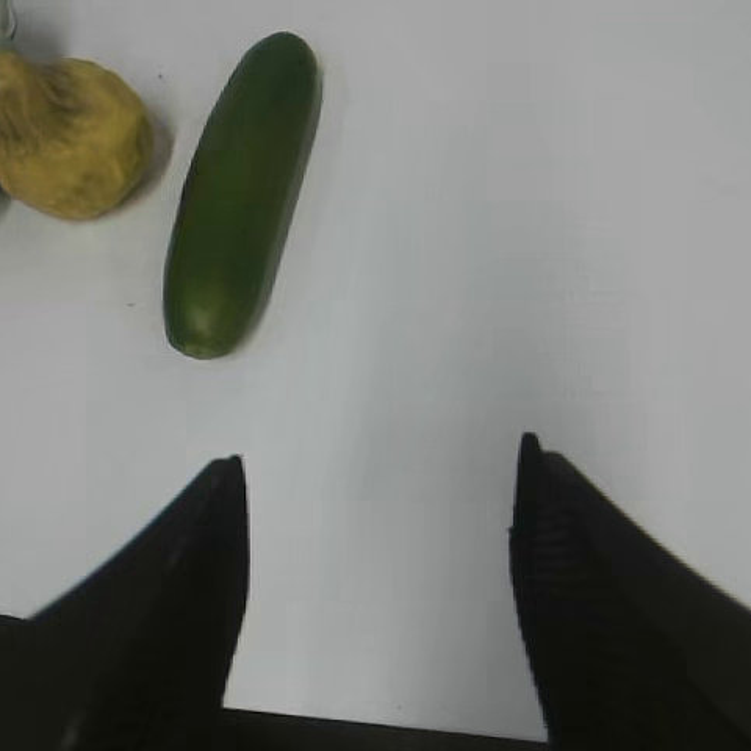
Prompt: If I want a cropped picture showing the cucumber located at (249, 163) without the pear located at (68, 129), should I cut from the right or left side?
Response: Left

Prompt: To move the cucumber located at (249, 163) toward the middle of the image, do I slide it right or left?
Response: Right

